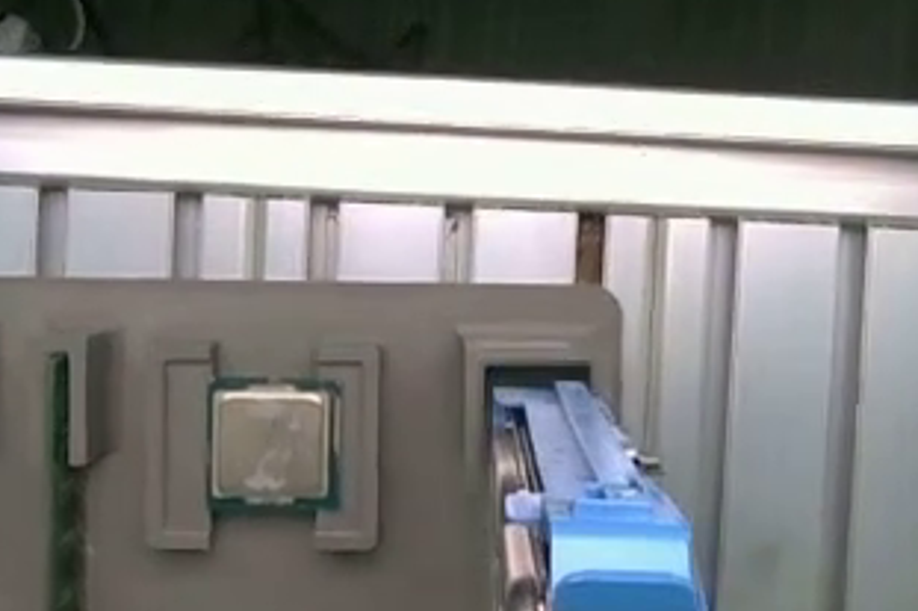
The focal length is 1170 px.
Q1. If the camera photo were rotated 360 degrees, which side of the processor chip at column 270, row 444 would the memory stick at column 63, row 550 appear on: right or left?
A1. Left

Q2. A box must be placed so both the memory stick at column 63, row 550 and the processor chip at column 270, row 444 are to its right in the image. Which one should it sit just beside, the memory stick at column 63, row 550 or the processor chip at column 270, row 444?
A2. The memory stick

